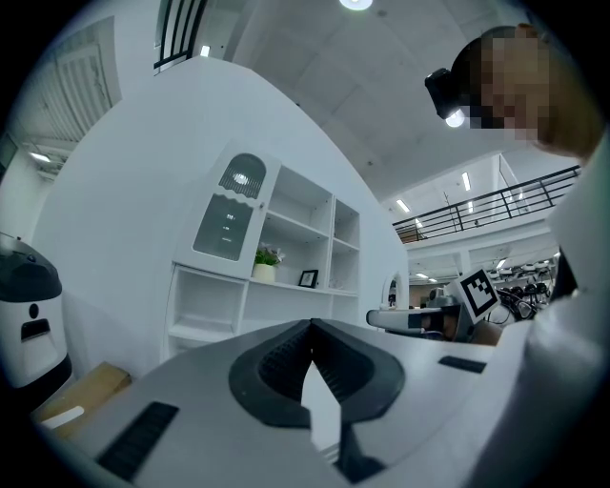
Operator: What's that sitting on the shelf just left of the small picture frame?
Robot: It's a potted plant.
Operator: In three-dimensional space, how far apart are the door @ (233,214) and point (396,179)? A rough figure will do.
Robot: approximately 5.7 m
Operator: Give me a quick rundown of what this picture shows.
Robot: A fisheye view over a gripper's dark jaws, with a white shelving cabinet, a potted plant, a robot-like machine on the left, and a person wearing a headlamp-like device at upper right in a large indoor space.
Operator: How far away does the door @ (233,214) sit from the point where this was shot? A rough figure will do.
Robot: approximately 0.5 m
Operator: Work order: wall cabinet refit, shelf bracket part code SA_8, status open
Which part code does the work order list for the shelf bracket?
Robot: SA_8
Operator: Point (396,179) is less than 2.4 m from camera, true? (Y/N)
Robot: N
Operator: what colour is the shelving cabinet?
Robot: The cabinet is white.
